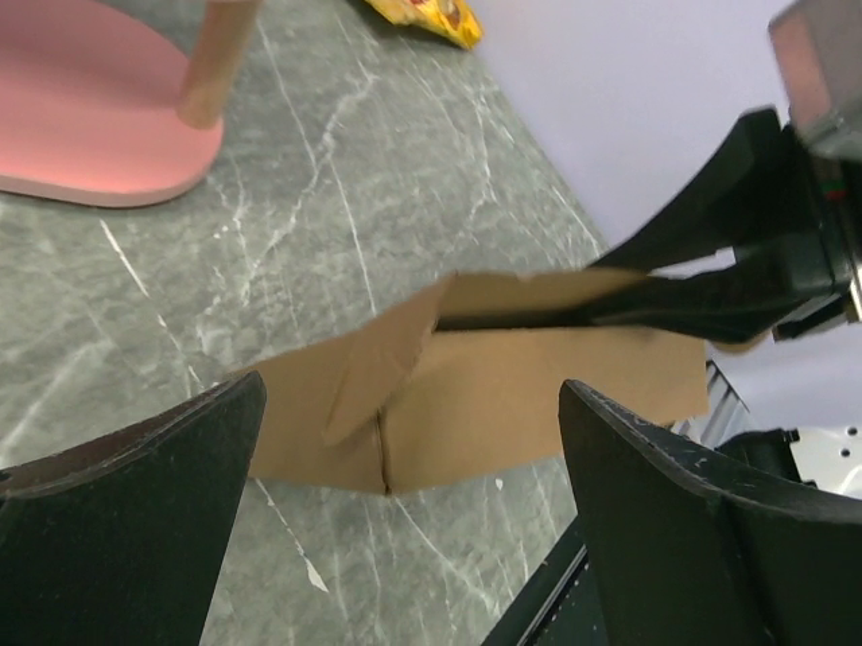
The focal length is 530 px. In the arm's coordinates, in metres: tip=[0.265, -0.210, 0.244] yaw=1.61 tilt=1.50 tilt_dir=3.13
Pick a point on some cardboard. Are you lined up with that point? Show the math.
Cardboard: pixel (393, 407)
Where the gripper would land if lowered vertically: (206, 539)
Error right in the picture ≈ 0.019 m
Error up in the picture ≈ 0.017 m
Picture right, in the arm's axes = (cos(yaw), sin(yaw)) = (cos(1.61), sin(1.61)) = (-0.039, 0.999)
Picture up, in the arm's axes = (-sin(yaw), cos(yaw)) = (-0.999, -0.039)
Move = error right · picture right + error up · picture up = 0.019 · (-0.039, 0.999) + 0.017 · (-0.999, -0.039) = (-0.018, 0.018) m
Goal = tip + move = (0.265, -0.210) + (-0.018, 0.018) = (0.247, -0.192) m
Length of the move = √((-0.018)² + 0.018²) = 0.025 m
Lined up (within 0.02 m)? 0.025 ≥ 0.02, so no
